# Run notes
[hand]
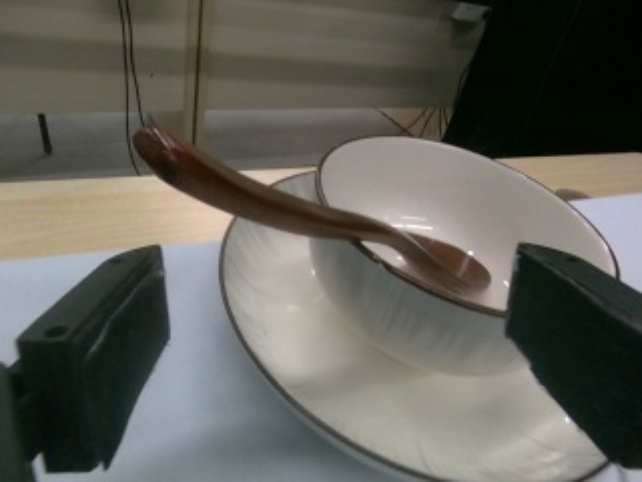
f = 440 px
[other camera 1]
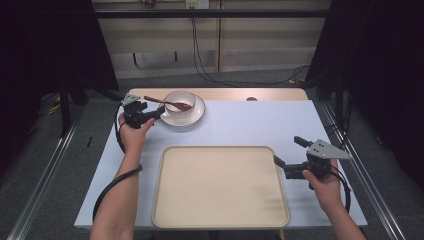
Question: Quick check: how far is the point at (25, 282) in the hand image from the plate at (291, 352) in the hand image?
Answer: 11.9 centimeters

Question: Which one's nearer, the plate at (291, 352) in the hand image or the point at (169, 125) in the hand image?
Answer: the plate at (291, 352) in the hand image

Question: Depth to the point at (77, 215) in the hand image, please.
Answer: 25.1 centimeters

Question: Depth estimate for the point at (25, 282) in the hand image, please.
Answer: 17.9 centimeters

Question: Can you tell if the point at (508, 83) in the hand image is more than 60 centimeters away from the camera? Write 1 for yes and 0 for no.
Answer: 1

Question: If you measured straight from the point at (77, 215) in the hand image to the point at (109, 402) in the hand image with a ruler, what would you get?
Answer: 21.6 centimeters

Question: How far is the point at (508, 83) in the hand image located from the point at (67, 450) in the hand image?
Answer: 151.4 centimeters

